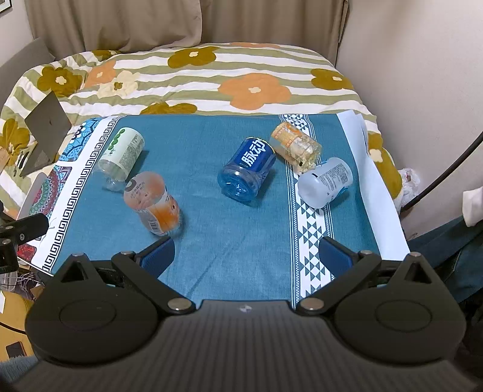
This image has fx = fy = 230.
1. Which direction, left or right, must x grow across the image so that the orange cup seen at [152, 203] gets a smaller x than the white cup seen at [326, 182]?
right
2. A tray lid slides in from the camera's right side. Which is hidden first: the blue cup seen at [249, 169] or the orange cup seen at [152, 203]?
the blue cup
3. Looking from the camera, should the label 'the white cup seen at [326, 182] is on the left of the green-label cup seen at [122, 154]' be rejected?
yes
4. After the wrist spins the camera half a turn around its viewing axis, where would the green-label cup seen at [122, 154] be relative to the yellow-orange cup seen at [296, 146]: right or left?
right
